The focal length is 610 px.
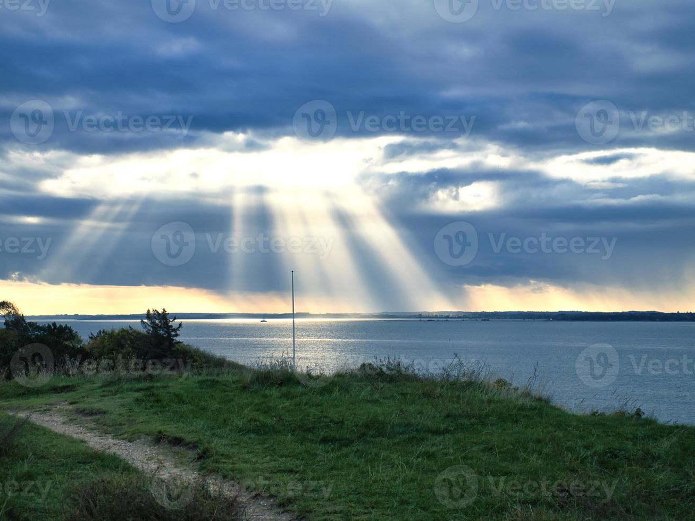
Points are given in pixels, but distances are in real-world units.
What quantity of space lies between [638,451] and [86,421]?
408 inches

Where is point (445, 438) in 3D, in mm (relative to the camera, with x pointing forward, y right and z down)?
(10338, 1669, 3030)

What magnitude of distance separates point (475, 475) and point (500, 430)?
279 cm

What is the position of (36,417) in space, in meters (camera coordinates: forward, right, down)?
(13.06, -6.62, 3.35)

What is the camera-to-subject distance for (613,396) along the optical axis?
4151 centimetres

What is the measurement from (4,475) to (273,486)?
3463 millimetres

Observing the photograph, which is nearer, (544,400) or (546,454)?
(546,454)

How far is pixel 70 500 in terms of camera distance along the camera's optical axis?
652cm

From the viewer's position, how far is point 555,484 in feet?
25.6

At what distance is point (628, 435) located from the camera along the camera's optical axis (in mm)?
10415

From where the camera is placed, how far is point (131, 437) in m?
10.8

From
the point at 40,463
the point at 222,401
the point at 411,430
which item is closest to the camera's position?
the point at 40,463

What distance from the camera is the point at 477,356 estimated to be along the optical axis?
78.2 meters

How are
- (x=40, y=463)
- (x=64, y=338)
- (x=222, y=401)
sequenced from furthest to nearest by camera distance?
(x=64, y=338), (x=222, y=401), (x=40, y=463)

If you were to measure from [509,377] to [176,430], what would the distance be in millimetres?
27689

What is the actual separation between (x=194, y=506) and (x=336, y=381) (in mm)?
9214

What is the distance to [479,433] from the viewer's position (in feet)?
35.4

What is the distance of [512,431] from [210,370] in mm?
11167

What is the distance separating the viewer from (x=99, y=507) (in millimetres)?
6058

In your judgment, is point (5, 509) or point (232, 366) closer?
point (5, 509)

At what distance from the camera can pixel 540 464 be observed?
342 inches

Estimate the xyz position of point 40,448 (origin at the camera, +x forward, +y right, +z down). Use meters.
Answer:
(9.47, -4.75, 2.91)
